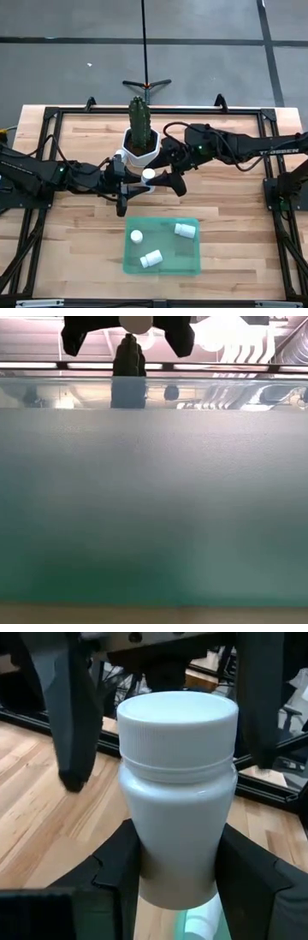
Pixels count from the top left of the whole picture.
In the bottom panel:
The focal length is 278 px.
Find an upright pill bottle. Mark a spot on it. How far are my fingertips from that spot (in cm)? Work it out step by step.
Where the fingertips would meet: pixel (179, 837), depth ≈ 11.0 cm
Upright pill bottle: pixel (177, 786), depth ≈ 7.5 cm
Ahead = object depth - fingertip depth = 7.5 - 11.0 = -3.5 cm
Right of the fingertips ≈ -0.4 cm
Down from the fingertips ≈ -2.0 cm
Distance = √(ahead² + right² + down²) = √((-3.5)² + (-0.4)² + (-2.0)²) = 4.1 cm
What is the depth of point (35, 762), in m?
0.550
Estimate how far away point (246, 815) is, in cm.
58.8
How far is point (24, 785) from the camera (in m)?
0.489
